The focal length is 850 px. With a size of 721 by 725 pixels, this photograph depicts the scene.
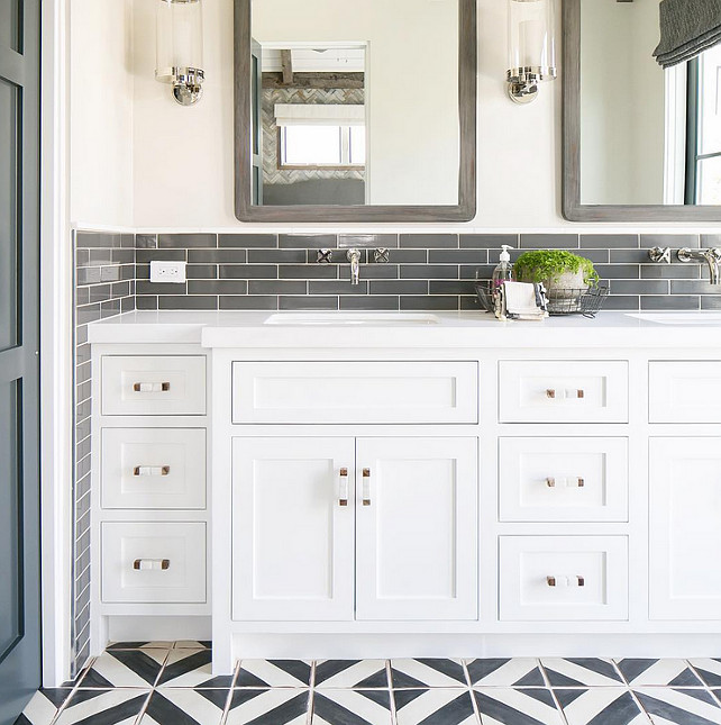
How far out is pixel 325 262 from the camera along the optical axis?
111 inches

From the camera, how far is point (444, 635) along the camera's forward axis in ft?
7.68

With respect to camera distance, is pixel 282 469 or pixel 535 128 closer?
pixel 282 469

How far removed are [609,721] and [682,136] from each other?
180 cm

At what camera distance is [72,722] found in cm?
201

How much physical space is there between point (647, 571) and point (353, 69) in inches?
69.6

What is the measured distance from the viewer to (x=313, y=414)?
223 centimetres

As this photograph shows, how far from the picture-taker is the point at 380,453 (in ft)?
7.35

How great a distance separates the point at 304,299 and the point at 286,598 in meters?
1.03

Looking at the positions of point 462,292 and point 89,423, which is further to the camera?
point 462,292

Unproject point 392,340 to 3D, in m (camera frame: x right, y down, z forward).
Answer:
(0.08, -0.06, 2.20)

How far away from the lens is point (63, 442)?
2.18 meters

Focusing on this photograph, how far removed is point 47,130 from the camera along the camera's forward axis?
6.86 feet

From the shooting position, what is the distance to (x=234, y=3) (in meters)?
2.77

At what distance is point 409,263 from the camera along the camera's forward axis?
284cm

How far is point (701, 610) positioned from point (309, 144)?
1.82m

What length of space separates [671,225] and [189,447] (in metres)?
1.73

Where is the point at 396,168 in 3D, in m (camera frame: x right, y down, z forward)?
(0.12, -0.64, 2.77)

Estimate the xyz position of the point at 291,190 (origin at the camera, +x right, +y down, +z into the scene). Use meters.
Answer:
(-0.23, -0.57, 2.80)

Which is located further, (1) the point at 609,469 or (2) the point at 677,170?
(2) the point at 677,170

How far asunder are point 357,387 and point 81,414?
741 millimetres
